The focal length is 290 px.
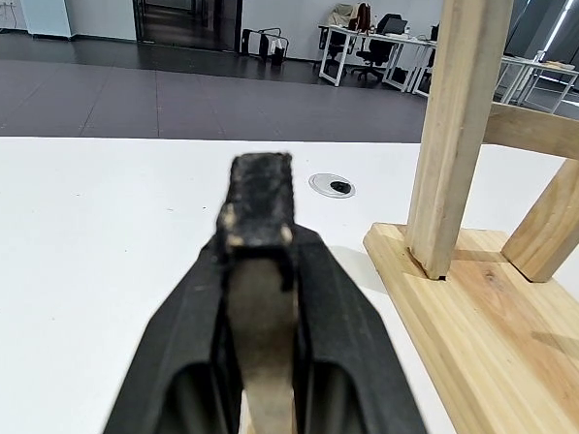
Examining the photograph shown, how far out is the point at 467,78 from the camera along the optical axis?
165mm

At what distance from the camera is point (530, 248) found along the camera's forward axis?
0.821 feet

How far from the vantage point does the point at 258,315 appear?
0.06 m

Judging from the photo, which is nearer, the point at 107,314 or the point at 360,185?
the point at 107,314

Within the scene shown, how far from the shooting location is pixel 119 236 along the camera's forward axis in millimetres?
261

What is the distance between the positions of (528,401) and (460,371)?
0.04m

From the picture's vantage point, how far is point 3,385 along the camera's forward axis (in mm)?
152

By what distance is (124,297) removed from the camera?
210mm

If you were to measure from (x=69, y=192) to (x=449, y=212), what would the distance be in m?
0.35

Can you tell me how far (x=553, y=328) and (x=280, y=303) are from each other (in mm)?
256

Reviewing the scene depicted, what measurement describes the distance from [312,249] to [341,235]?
0.23 metres

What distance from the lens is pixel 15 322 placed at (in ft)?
0.60

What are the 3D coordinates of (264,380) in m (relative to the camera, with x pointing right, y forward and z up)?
(-0.006, 0.072, -0.041)

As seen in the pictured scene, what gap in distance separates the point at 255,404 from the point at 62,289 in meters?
0.20

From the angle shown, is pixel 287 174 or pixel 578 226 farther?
pixel 578 226

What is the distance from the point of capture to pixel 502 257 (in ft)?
0.90

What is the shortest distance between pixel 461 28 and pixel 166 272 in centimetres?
25.4

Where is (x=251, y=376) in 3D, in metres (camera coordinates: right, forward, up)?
(-0.009, 0.071, -0.040)

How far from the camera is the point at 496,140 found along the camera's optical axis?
19.0 centimetres

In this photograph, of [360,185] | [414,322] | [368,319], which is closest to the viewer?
[368,319]

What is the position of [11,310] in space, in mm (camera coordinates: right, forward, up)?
(-184, 188, -62)

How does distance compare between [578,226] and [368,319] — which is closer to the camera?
[368,319]

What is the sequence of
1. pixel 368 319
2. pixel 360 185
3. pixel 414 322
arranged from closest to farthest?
pixel 368 319 → pixel 414 322 → pixel 360 185
